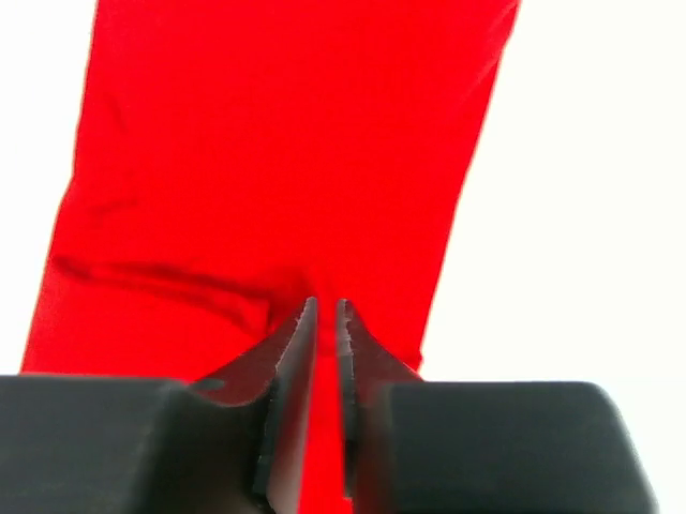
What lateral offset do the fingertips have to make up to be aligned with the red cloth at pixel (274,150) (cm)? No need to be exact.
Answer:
3 cm left
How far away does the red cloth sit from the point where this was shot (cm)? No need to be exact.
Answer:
22 cm
